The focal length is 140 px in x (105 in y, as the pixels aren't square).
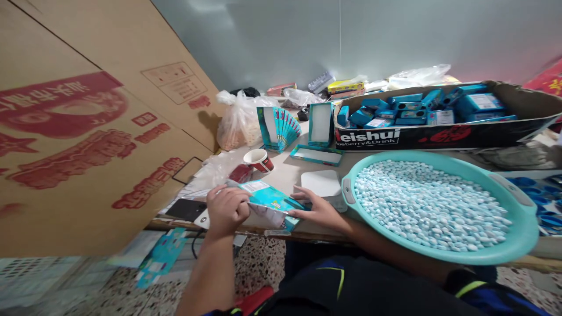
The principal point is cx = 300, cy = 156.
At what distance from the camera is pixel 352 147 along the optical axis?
53.7 centimetres

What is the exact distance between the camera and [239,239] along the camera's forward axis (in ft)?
3.566

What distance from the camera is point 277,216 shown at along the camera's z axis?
31.3 centimetres

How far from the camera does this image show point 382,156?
418 millimetres

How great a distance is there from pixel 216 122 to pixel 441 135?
0.972 metres

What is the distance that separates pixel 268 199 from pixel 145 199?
0.509 metres

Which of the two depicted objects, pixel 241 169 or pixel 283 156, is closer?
pixel 241 169

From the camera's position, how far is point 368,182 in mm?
376

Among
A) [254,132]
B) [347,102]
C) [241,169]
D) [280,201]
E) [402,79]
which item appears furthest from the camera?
[402,79]

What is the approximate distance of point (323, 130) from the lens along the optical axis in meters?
0.595

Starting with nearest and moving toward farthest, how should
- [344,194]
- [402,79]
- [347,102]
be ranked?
[344,194]
[347,102]
[402,79]

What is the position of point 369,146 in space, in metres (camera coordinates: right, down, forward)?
(0.261, -0.050, 0.527)

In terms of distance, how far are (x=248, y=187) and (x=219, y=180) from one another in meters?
0.248

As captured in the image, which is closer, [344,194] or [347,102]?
[344,194]

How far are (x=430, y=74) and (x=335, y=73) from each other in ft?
1.717

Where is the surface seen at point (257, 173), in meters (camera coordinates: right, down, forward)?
(-0.183, 0.096, 0.606)

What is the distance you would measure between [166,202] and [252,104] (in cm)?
69.7

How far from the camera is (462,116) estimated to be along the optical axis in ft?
1.651

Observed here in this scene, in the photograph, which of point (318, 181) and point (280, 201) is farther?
point (318, 181)

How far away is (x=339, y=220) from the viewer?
310mm

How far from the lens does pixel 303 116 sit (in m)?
0.829

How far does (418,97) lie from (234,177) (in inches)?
31.94

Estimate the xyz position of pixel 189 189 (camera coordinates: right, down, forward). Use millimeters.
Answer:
(-489, 192, 617)
